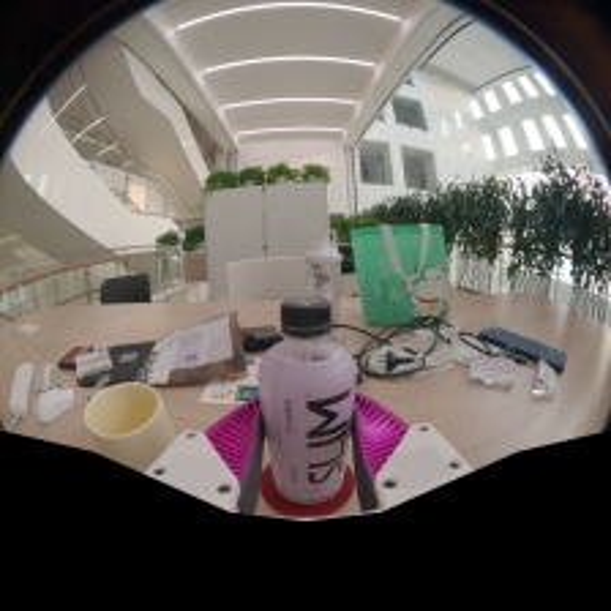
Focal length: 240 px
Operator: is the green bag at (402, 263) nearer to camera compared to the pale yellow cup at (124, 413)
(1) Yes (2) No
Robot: (2) No
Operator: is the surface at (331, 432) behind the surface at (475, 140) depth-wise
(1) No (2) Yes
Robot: (1) No
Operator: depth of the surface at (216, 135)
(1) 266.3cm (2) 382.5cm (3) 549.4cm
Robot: (3) 549.4cm
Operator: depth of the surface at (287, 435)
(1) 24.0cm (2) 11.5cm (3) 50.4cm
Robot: (2) 11.5cm
